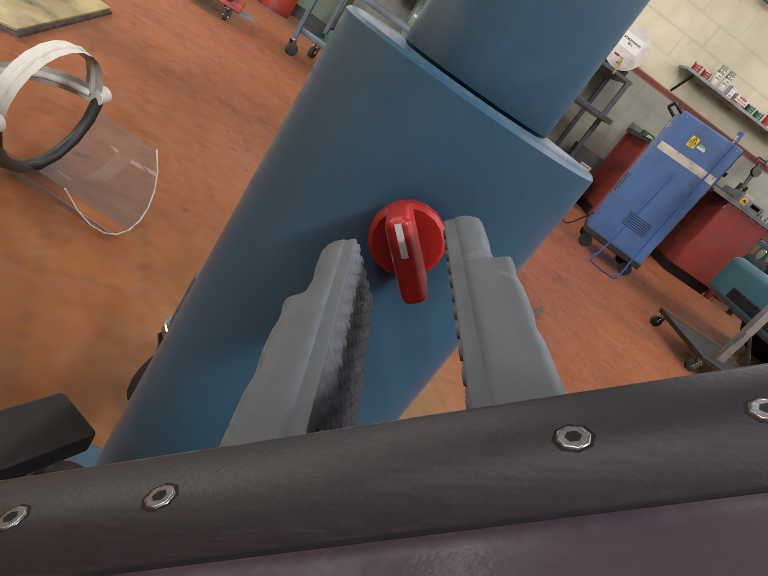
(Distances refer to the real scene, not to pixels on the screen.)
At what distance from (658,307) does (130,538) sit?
4098mm

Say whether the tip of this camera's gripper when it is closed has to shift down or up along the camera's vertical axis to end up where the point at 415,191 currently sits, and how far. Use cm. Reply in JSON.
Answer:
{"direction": "up", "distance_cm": 2.6}

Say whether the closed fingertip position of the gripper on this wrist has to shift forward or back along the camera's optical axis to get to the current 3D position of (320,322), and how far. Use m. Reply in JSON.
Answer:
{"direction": "back", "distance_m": 0.052}

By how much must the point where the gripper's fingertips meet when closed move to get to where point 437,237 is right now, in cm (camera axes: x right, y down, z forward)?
(1.1, -1.0, 1.6)

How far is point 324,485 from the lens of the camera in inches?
2.69

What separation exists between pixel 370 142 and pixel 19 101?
1.27 metres

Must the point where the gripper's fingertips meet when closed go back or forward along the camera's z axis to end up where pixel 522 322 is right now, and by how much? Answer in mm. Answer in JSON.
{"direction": "back", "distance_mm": 72}

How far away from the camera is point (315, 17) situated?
16.595 feet

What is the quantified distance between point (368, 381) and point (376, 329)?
0.03 metres

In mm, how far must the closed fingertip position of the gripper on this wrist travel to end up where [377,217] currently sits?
24

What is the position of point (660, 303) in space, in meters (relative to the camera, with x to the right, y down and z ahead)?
(1.851, 0.104, 3.940)

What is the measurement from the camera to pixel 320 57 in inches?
9.07

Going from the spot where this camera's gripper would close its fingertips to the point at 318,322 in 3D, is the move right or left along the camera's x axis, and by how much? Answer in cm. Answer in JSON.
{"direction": "left", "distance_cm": 2.2}

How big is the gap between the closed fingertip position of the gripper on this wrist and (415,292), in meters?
0.01

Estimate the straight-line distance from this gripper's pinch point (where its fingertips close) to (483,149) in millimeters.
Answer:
48

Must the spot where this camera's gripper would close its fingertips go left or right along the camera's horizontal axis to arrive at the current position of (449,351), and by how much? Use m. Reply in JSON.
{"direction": "right", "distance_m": 0.022}

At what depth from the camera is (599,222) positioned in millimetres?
3882

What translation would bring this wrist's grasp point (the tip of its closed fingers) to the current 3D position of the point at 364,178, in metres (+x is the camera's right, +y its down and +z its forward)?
(-0.014, -0.031, 0.021)

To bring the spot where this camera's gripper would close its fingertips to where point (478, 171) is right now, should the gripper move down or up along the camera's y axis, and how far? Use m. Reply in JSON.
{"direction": "up", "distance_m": 0.032}

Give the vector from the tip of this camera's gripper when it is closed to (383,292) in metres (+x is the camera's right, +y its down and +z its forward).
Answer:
(-0.007, 0.009, 0.035)
